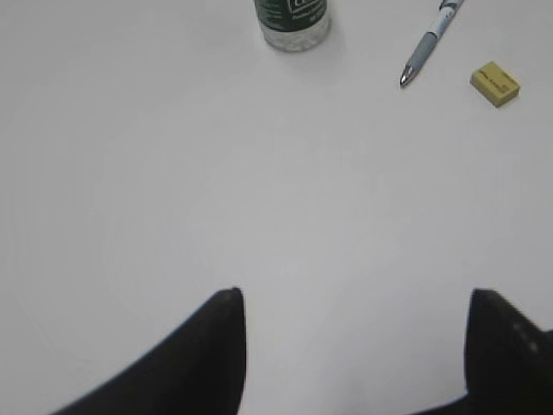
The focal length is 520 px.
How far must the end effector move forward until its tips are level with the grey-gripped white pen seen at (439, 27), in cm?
The grey-gripped white pen seen at (439, 27) is 35.2cm ahead.
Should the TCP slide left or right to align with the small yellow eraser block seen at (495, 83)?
For the small yellow eraser block seen at (495, 83), it's right.
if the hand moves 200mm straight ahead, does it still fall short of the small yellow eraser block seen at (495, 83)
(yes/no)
yes
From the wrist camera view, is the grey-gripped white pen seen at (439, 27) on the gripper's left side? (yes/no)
no
